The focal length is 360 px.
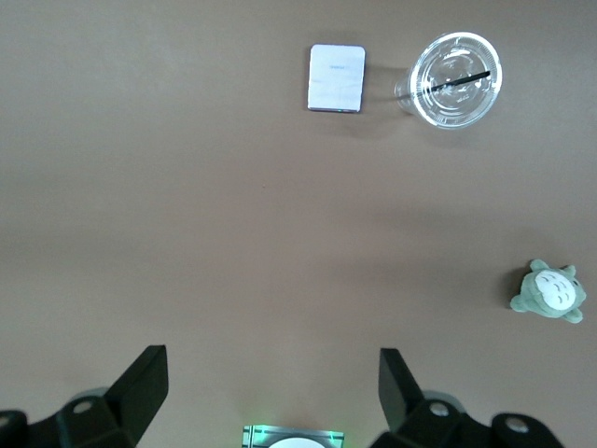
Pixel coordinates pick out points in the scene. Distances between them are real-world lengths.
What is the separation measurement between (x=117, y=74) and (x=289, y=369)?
21.91 inches

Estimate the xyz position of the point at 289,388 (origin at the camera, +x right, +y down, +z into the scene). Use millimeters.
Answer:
(-21, 304, 670)

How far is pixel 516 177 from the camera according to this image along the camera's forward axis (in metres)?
0.561

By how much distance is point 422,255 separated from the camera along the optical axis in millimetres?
596

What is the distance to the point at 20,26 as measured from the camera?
49.6 cm

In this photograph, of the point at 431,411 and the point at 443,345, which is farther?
the point at 443,345

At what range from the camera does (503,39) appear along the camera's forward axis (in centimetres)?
50.5

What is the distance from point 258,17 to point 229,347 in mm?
533

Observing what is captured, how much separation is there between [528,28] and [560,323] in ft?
1.610

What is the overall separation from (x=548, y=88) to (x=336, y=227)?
0.372 m

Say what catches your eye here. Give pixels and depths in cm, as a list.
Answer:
- dark straw-like stick [461, 80]: 37.6 cm

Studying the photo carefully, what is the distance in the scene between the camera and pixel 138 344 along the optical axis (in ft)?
2.105

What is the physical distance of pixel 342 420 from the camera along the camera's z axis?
69.1 centimetres

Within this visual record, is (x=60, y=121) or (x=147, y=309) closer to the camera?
(x=60, y=121)

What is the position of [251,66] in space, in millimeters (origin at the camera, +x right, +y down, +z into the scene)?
(-71, -227, 514)

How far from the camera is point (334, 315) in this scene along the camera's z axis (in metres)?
0.627

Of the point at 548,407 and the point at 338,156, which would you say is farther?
the point at 548,407

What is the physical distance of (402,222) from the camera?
22.86 inches
